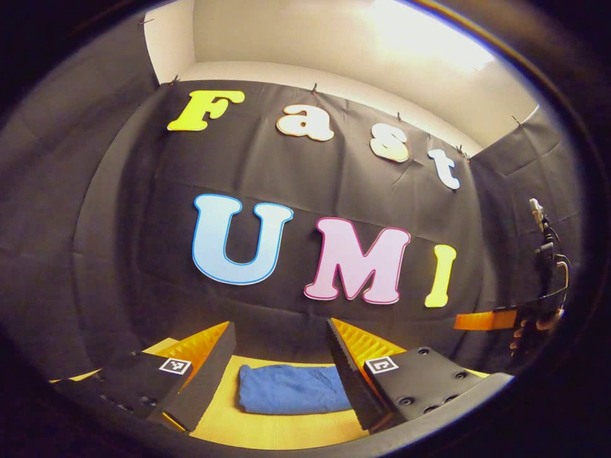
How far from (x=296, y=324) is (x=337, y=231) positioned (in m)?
0.37

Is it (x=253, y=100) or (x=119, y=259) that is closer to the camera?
(x=119, y=259)

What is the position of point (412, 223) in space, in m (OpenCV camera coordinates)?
(0.404, -0.026, 0.694)

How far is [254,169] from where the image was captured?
0.65 m

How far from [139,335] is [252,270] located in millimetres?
603

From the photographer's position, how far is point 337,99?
0.76 meters

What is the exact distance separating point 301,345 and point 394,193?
699mm

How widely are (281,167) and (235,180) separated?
0.16 m

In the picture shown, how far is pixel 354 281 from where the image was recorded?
0.62m

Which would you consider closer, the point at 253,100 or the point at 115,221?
the point at 115,221

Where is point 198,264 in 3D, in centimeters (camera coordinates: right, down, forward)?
(-34.0, 12.8, 57.5)

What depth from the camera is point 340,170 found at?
0.69m

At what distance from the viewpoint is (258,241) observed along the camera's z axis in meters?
0.61

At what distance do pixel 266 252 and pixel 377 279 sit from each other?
37.7cm

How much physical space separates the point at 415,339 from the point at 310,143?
3.209 ft

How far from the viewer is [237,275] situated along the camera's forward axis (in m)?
0.58

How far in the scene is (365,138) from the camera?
0.73 meters

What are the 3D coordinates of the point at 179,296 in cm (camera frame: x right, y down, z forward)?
(-41.9, 26.0, 55.2)

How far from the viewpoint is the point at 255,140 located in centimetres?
67.0

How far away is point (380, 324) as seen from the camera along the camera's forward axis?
24.55 inches
